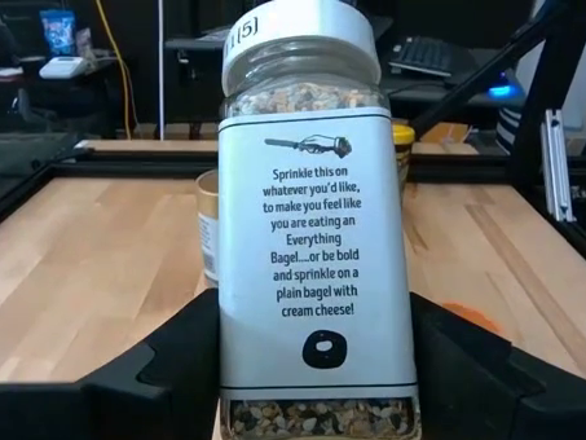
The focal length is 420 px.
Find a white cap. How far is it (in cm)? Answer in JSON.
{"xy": [326, 21], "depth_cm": 10.1}
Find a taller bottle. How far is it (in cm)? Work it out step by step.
Pixel: (317, 347)
Edges: (220, 226), (399, 225)
Apparent size = √((399 − 220)² + (226 − 225)²) = 179 px
Actual size ≈ 3.9 cm
Depth = focal length × actual size / apparent size = 420 × 3.9 / 179 = 9.2 cm
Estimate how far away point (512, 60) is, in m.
0.55
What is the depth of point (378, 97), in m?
0.10
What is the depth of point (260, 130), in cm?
9.5
